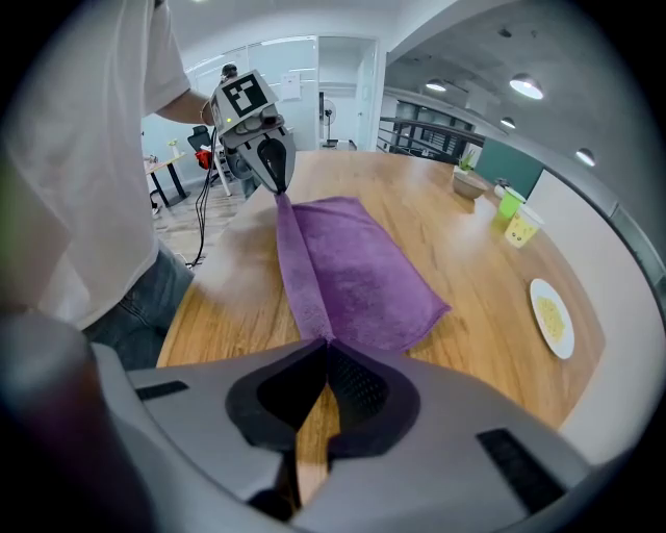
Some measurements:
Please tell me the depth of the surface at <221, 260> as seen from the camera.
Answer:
21.1 cm.
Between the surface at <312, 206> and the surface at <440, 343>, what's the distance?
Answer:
28.7 cm.
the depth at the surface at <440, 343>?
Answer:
13.4 cm.
